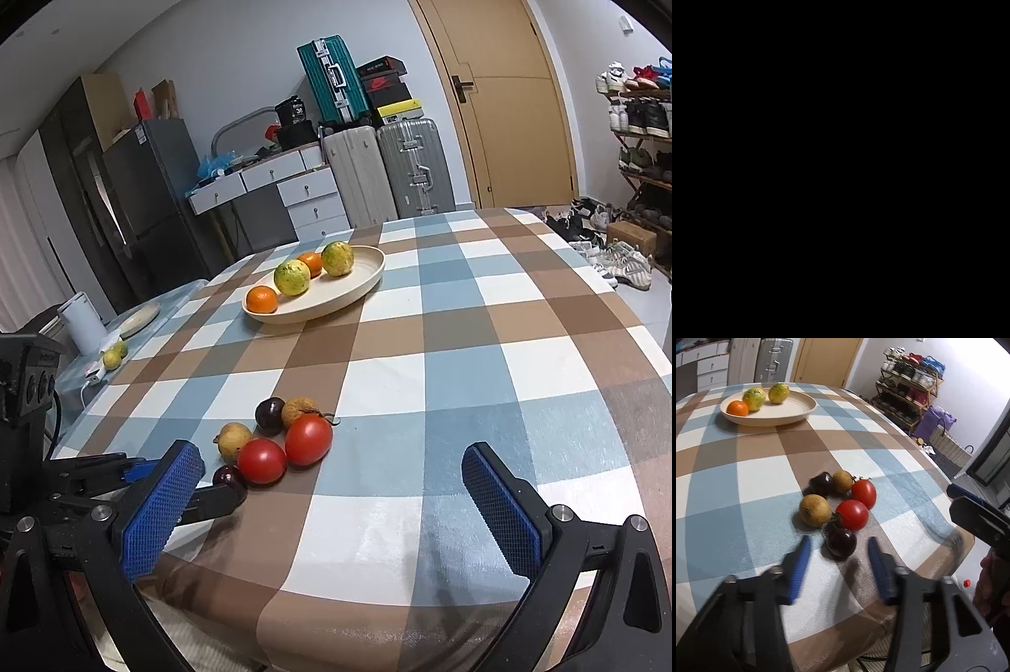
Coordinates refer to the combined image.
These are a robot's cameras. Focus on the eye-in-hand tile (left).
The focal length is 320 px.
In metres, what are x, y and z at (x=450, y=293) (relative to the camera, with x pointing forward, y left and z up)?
(0.331, -0.125, 0.048)

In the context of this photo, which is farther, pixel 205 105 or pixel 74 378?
pixel 205 105

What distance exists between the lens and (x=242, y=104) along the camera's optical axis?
189.6 cm

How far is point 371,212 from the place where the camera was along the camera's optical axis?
184.7 centimetres

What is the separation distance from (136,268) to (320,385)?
279.9cm

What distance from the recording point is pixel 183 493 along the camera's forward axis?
0.089m

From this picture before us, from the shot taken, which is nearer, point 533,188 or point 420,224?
point 420,224

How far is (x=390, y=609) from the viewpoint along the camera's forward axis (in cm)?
10.5

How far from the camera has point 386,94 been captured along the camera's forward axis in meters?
1.514

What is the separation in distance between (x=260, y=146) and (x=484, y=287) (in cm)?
235.6

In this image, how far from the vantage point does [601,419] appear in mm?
146

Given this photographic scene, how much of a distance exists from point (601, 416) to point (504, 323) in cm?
12.8

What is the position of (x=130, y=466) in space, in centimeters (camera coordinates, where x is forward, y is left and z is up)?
(17.4, 14.4, -8.9)

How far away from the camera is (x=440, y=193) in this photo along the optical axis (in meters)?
1.688

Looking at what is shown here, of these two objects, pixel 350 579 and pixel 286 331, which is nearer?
pixel 350 579

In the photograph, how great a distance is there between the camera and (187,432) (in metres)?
0.261
